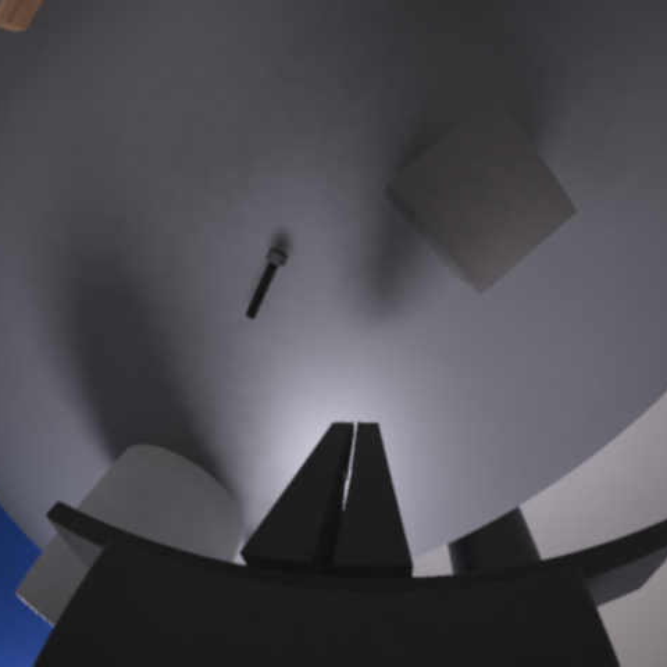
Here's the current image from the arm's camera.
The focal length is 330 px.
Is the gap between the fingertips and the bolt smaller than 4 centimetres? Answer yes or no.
no
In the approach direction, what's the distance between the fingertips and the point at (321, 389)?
2.8 centimetres
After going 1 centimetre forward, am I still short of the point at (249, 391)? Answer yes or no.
yes
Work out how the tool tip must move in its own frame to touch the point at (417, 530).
2.6 centimetres to the right / 9.0 centimetres down / 2.9 centimetres forward
